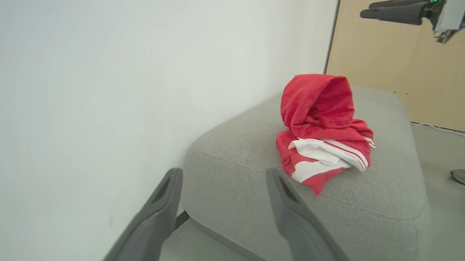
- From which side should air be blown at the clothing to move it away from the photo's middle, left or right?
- Left.
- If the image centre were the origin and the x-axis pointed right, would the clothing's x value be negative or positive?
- Positive.
